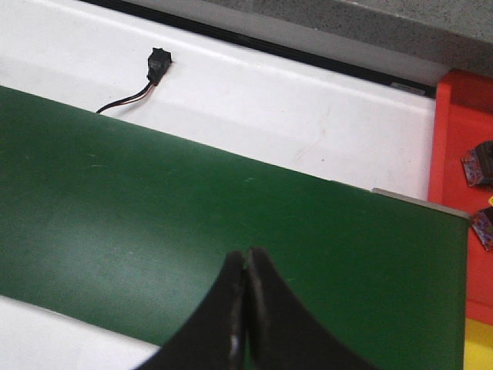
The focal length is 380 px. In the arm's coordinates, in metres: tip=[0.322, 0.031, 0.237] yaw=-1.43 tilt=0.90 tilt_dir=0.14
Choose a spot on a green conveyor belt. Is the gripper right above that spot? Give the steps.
Green conveyor belt: pixel (124, 215)
Spot straight below the gripper: (251, 344)
Error right in the image ≈ -0.090 m
Error up in the image ≈ 0.087 m
Image right, in the arm's axes = (cos(yaw), sin(yaw)) = (cos(-1.43), sin(-1.43)) = (0.140, -0.990)
Image up, in the arm's axes = (-sin(yaw), cos(yaw)) = (0.990, 0.140)
Move = error right × image right + error up × image up = -0.090 × (0.140, -0.990) + 0.087 × (0.990, 0.140) = (0.074, 0.101) m
New position = tip + move = (0.322, 0.031) + (0.074, 0.101) = (0.396, 0.132) m
Length of the move = √(0.074² + 0.101²) = 0.125 m
Lined up (within 0.02 m)? 0.125 ≥ 0.02, so no
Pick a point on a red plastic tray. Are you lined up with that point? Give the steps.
Red plastic tray: pixel (464, 94)
Spot straight below the gripper: (251, 344)
Error right in the image ≈ 0.233 m
Error up in the image ≈ 0.242 m
Image right, in the arm's axes = (cos(yaw), sin(yaw)) = (cos(-1.43), sin(-1.43)) = (0.140, -0.990)
Image up, in the arm's axes = (-sin(yaw), cos(yaw)) = (0.990, 0.140)
Move = error right × image right + error up × image up = 0.233 × (0.140, -0.990) + 0.242 × (0.990, 0.140) = (0.272, -0.197) m
New position = tip + move = (0.322, 0.031) + (0.272, -0.197) = (0.594, -0.166) m
Length of the move = √(0.272² + (-0.197)²) = 0.336 m
Lined up (within 0.02 m)? 0.336 ≥ 0.02, so no
